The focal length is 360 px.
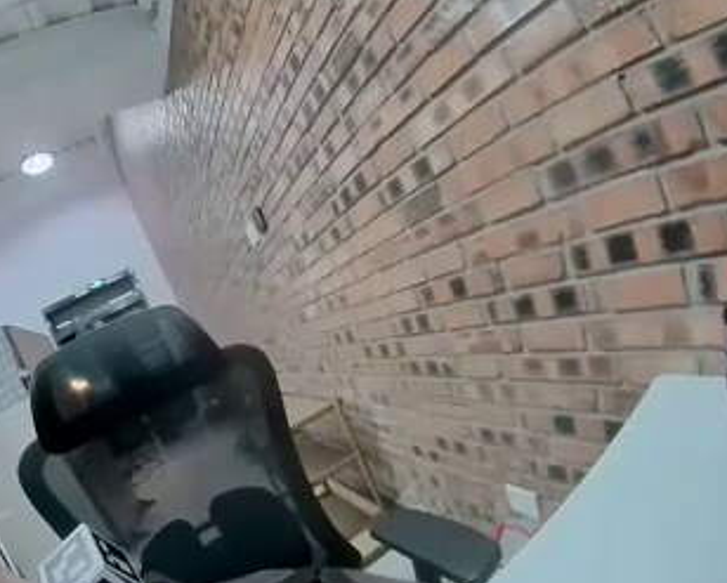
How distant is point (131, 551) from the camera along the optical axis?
1.419 feet

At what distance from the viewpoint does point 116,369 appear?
0.51 m

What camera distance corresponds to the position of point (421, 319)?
852mm

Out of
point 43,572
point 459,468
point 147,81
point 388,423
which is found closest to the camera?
point 43,572

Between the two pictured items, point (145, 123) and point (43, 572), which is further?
point (145, 123)

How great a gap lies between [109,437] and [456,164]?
778mm

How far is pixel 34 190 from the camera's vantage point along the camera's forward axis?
3.44 meters

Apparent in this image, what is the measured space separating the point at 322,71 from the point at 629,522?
95.1 centimetres

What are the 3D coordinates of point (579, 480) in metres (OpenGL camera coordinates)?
(0.441, -0.343, -0.593)

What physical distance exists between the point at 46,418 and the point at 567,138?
882 mm

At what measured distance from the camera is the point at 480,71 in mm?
531

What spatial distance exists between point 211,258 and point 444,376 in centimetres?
185.7

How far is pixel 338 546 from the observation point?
1.917 ft

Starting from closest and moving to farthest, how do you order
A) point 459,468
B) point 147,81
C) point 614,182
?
point 614,182 → point 459,468 → point 147,81

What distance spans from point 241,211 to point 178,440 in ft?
3.80

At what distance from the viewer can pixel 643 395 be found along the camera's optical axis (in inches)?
18.47

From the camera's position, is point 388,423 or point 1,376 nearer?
point 388,423

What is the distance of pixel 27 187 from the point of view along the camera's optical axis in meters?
3.39

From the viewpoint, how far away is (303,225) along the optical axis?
44.93 inches

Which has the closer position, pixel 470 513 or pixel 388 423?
pixel 470 513

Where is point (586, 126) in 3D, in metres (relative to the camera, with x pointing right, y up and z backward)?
(0.289, 0.226, -0.443)

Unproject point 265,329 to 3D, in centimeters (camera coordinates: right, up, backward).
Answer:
(-51.9, -19.0, -185.0)

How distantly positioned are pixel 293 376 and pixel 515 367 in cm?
131.4
